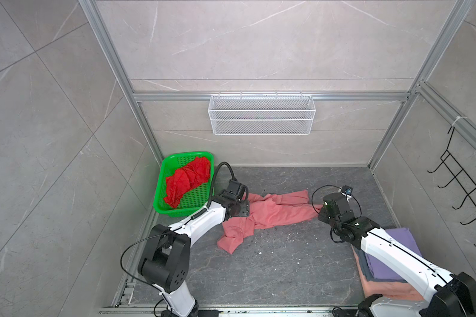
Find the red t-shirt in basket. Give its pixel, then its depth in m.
(199, 170), 1.147 m
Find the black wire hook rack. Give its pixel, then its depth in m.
(473, 193), 0.692 m
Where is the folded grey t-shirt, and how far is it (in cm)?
(369, 275), 80.2 cm
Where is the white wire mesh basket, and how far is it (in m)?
(227, 117), 0.898 m
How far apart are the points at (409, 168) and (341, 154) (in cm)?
32.7
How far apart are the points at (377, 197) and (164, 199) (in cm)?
104.4
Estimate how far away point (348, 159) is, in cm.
123.7
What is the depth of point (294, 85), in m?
0.913
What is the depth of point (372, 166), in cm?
124.5
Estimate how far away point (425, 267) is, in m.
0.458
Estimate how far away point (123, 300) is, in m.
0.815
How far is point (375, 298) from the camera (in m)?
0.668
